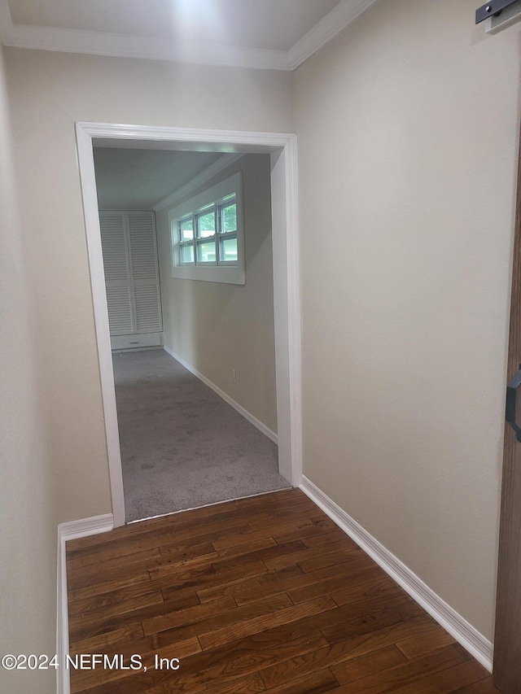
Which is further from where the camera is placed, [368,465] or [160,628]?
[368,465]

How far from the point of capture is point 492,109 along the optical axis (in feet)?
4.89

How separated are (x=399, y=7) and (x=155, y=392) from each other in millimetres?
4297

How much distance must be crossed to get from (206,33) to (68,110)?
2.44 feet

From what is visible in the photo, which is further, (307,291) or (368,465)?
(307,291)

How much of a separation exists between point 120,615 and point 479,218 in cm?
202

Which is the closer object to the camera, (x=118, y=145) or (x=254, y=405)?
(x=118, y=145)

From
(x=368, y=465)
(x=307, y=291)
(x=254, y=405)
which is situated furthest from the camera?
(x=254, y=405)

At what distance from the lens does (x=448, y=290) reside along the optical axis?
172 cm

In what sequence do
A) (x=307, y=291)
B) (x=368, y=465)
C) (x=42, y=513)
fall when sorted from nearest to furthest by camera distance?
(x=42, y=513)
(x=368, y=465)
(x=307, y=291)

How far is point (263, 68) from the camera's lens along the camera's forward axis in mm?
2619

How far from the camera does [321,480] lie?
2797 mm

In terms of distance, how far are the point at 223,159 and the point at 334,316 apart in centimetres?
239

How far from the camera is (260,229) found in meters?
3.68

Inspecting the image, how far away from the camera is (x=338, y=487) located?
2.62 m

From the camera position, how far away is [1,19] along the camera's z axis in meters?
2.04

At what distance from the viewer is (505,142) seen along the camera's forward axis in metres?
1.46

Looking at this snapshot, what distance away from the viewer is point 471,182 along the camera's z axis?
1.59m

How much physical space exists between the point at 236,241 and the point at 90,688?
3.40 meters

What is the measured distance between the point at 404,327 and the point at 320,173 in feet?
3.32

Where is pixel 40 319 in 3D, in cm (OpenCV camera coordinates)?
(-107, -14, 240)

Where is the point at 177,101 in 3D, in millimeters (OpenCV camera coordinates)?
(-420, -1251, 2500)

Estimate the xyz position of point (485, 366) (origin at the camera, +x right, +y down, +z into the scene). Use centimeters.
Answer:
(74, 6, 161)
